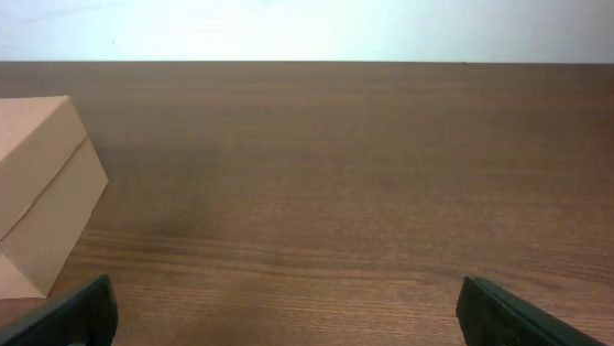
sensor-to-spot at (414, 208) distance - 33.7 centimetres
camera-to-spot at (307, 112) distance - 46.8 centimetres
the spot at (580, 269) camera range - 28.8 centimetres
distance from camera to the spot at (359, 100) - 49.2 centimetres
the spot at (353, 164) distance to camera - 38.5 centimetres
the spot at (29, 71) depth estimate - 57.3 centimetres
